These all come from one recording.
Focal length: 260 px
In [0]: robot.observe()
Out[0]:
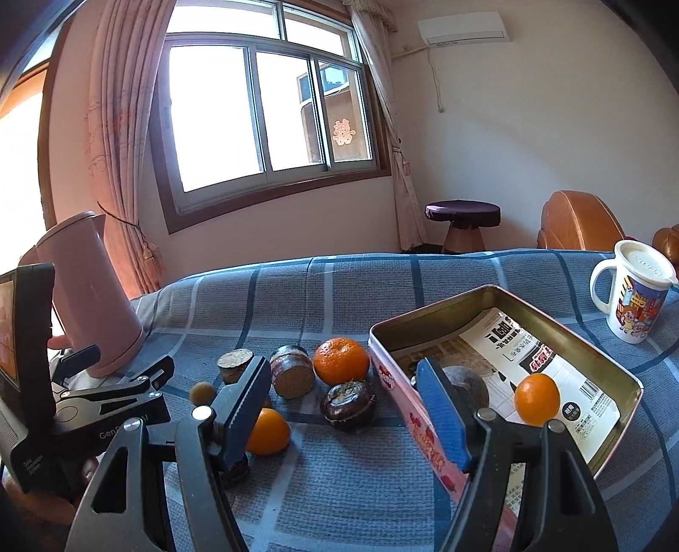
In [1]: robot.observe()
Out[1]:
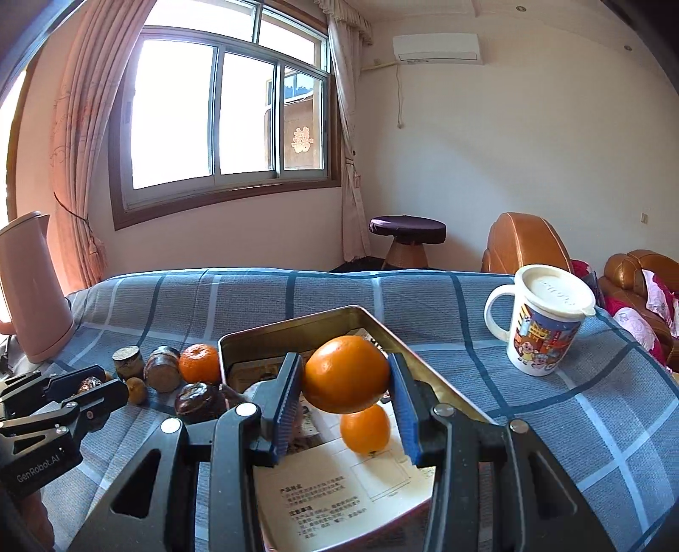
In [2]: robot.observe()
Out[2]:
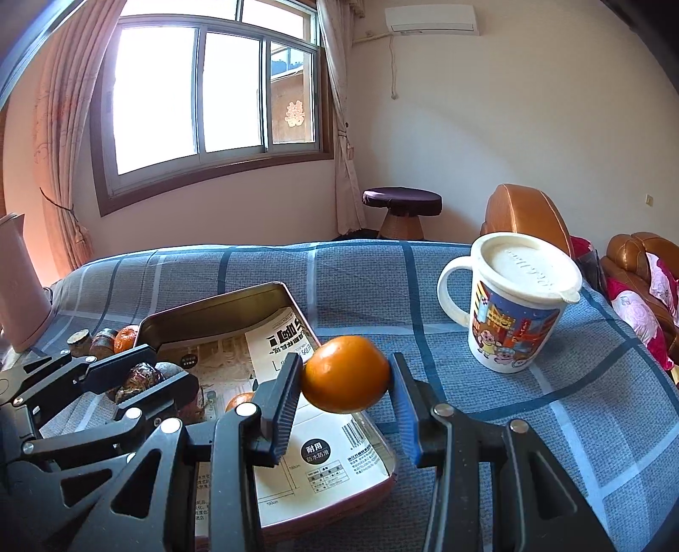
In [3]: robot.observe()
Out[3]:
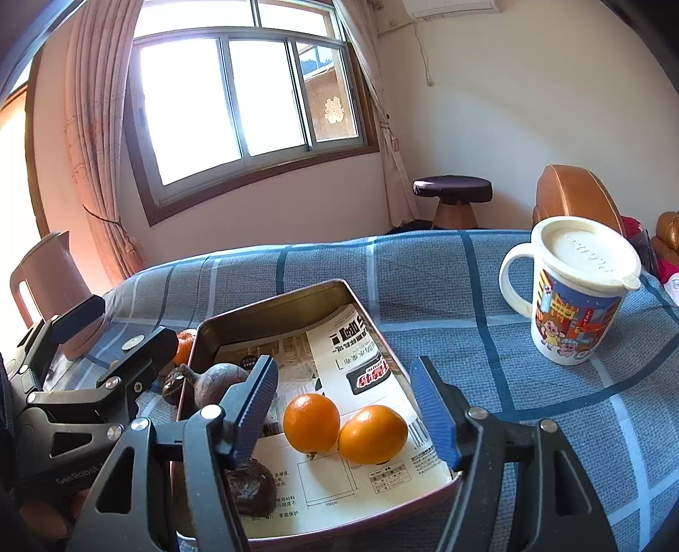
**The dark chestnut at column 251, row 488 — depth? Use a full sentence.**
The depth of the dark chestnut at column 251, row 488 is 107 mm.

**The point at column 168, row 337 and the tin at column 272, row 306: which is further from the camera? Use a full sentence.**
In terms of distance to the camera, between the point at column 168, row 337 and the tin at column 272, row 306 the larger belongs to the tin at column 272, row 306.

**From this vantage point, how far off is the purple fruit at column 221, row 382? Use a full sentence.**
Measured from the camera, the purple fruit at column 221, row 382 is 152 mm away.

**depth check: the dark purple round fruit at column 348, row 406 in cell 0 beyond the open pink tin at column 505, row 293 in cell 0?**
No.

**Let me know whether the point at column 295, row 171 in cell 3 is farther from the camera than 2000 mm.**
No.

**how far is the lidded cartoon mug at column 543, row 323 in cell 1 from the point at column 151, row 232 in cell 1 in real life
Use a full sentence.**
Taking depth into account, the point at column 151, row 232 in cell 1 and the lidded cartoon mug at column 543, row 323 in cell 1 are 1336 mm apart.

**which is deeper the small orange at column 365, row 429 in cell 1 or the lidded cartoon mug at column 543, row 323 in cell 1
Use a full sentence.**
Given the small orange at column 365, row 429 in cell 1 and the lidded cartoon mug at column 543, row 323 in cell 1, the farther one from the lens is the lidded cartoon mug.

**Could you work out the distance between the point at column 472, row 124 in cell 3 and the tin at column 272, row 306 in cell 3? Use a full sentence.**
The direct distance between the point at column 472, row 124 in cell 3 and the tin at column 272, row 306 in cell 3 works out to 2291 mm.

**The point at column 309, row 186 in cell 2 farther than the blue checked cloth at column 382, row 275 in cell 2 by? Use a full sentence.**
Seen from the camera, the point at column 309, row 186 in cell 2 lies further off than the blue checked cloth at column 382, row 275 in cell 2 by about 1650 mm.

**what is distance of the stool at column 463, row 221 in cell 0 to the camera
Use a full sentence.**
The picture puts the stool at column 463, row 221 in cell 0 at a depth of 1696 mm.

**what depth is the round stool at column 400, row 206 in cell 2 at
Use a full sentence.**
The camera sees the round stool at column 400, row 206 in cell 2 at a depth of 1737 mm.

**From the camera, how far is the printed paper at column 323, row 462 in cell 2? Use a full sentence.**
The camera sees the printed paper at column 323, row 462 in cell 2 at a depth of 138 mm.

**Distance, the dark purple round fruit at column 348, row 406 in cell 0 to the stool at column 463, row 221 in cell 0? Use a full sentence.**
The vector from the dark purple round fruit at column 348, row 406 in cell 0 to the stool at column 463, row 221 in cell 0 has a length of 1854 mm.

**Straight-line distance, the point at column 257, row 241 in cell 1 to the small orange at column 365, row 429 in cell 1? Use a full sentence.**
The direct distance between the point at column 257, row 241 in cell 1 and the small orange at column 365, row 429 in cell 1 works out to 1551 mm.

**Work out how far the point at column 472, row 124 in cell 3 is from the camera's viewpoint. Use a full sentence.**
In camera coordinates, the point at column 472, row 124 in cell 3 has a depth of 1633 mm.

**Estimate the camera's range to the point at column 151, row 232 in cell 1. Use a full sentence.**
The depth at the point at column 151, row 232 in cell 1 is 938 mm.

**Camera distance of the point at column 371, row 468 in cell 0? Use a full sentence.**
The point at column 371, row 468 in cell 0 sits 145 mm from the camera.

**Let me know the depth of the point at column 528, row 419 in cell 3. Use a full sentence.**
Looking through the camera, the point at column 528, row 419 in cell 3 is about 130 mm away.

